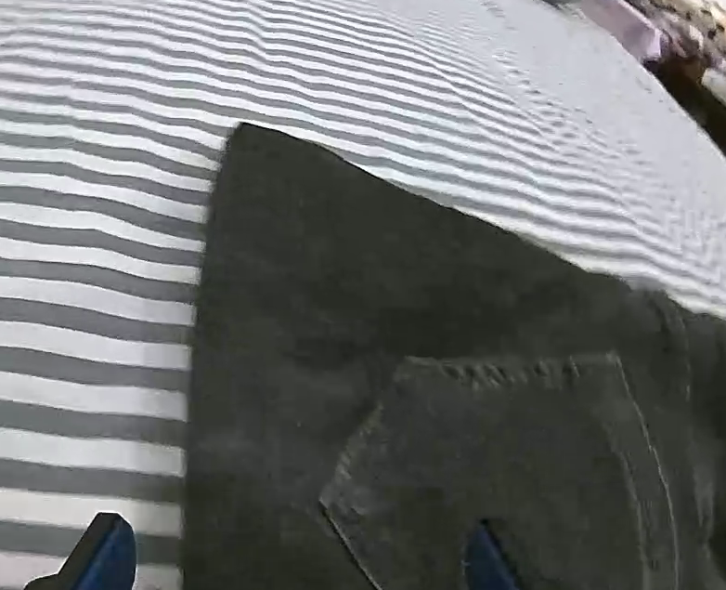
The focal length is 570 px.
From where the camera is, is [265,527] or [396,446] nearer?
[265,527]

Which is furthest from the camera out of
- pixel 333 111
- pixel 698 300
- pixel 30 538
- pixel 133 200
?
pixel 698 300

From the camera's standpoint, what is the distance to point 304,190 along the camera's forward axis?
219 millimetres

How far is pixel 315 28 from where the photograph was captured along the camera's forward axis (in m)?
0.392

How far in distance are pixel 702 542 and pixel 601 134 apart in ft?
1.373

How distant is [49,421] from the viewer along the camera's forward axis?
0.457ft

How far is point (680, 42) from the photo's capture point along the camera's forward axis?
1.807 meters

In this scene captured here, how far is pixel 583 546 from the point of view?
0.584 ft

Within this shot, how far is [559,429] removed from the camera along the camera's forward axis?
20.2 centimetres

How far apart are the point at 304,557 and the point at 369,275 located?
105 millimetres

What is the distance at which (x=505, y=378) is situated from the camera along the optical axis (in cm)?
20.5

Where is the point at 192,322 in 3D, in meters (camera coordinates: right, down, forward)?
(-0.056, 0.009, 0.182)

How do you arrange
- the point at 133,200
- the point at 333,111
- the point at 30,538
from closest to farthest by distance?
the point at 30,538, the point at 133,200, the point at 333,111

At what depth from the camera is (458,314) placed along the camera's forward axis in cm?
21.4

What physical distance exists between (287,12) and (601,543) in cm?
39.6

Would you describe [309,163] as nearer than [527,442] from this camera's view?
No

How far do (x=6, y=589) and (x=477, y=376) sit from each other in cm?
16.5

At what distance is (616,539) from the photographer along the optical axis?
0.607 feet

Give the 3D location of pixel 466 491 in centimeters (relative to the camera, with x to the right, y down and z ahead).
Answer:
(3.3, 6.0, 16.8)

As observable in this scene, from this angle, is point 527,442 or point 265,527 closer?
point 265,527

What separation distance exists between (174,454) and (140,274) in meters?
0.067

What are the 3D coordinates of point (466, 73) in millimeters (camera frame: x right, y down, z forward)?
(89, -185, 447)

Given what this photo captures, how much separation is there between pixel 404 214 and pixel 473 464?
0.104 meters
